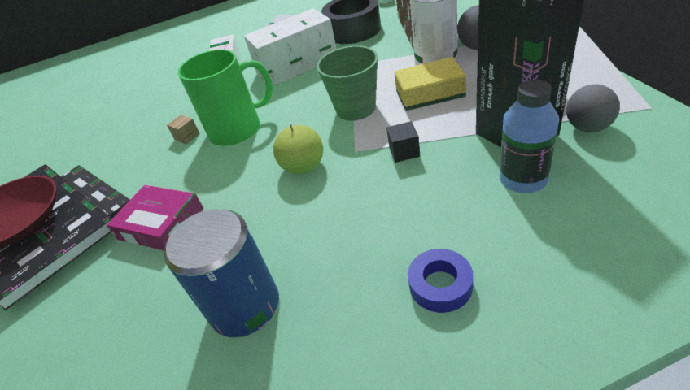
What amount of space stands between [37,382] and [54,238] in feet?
0.58

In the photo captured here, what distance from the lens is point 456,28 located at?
0.67 meters

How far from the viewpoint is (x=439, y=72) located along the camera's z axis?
65.3 centimetres

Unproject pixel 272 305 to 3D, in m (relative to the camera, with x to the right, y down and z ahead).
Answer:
(-0.070, 0.107, 0.446)

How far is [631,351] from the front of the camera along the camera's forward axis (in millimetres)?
373

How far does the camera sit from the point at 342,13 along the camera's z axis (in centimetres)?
89.1

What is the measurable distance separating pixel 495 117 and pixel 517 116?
0.09m

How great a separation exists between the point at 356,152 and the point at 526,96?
0.778 ft

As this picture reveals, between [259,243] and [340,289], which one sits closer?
[340,289]

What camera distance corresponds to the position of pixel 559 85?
50.8 centimetres

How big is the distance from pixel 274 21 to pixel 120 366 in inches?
27.02

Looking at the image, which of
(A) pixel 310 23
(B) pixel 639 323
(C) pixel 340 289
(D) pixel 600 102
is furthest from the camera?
(A) pixel 310 23

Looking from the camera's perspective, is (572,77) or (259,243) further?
(572,77)

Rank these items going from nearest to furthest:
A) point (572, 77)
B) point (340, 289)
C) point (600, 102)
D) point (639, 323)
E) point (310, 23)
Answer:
point (639, 323)
point (340, 289)
point (600, 102)
point (572, 77)
point (310, 23)

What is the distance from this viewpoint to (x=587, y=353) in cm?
37.8

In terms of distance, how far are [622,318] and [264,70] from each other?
528 mm

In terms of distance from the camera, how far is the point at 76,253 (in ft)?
1.80

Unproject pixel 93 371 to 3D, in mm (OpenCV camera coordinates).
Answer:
(-243, 171, 447)

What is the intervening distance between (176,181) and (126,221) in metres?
0.10

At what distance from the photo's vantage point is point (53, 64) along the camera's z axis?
102.4 cm

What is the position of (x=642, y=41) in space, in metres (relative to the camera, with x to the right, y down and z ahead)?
(0.622, -0.322, 0.963)

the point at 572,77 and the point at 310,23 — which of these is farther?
the point at 310,23

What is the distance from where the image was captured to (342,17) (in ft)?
2.68
